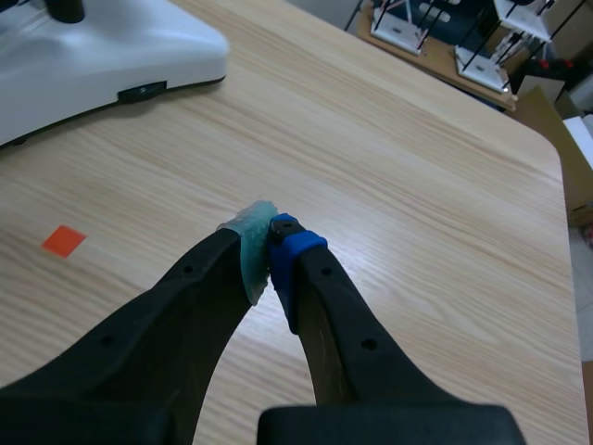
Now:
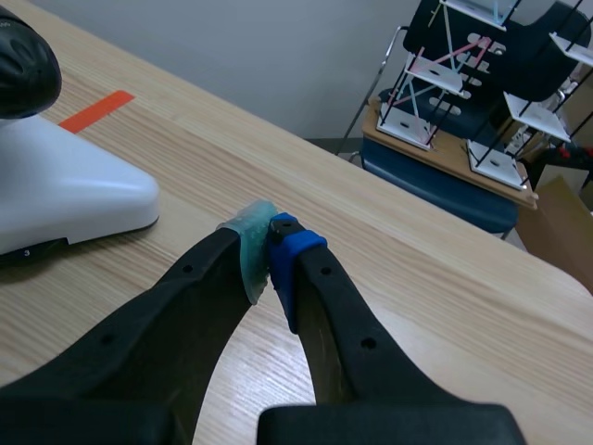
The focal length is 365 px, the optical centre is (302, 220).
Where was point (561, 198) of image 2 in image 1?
[538, 108]
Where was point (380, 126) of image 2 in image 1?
[374, 31]
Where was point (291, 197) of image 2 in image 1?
[322, 66]
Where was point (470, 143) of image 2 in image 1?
[457, 48]
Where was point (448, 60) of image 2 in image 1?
out of view
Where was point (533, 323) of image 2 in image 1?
[511, 164]
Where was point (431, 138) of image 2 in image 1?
[422, 43]
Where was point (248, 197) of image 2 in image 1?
[288, 64]
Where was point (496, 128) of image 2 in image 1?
[481, 35]
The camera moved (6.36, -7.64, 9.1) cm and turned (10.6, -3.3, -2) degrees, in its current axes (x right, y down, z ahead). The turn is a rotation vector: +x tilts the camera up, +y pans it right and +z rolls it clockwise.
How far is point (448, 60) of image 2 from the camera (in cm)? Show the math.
In image 1: out of view, so can't triangulate
Estimated depth ≈ 97.8 cm
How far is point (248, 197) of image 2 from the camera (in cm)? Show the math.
In image 1: (288, 64)
Lens distortion: small
Corrected for the turn = (288, 64) rotated by (-10.6, 3.3, 2) degrees = (313, 139)
Parallax in x = 313 - 248 = 65 px
Pixels from centre = 313 - 302 = 11 px
Depth = (focal length · move right - pixels from centre · move ahead) / parallax = (365 · 6.36 - 11 · 9.1) / 65 = (2321.4 - 100.1) / 65 = 2221.3 / 65 = 34.2 cm
